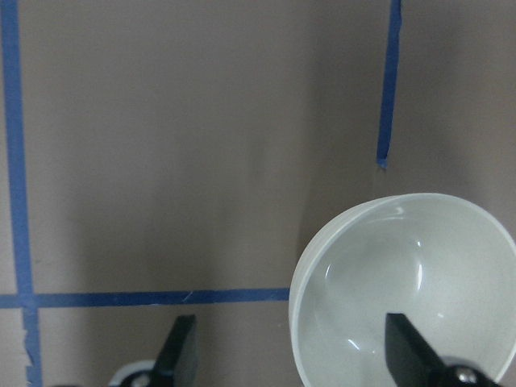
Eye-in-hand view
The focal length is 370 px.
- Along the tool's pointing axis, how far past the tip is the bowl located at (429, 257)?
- 113 millimeters
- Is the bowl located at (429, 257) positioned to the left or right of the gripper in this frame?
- right
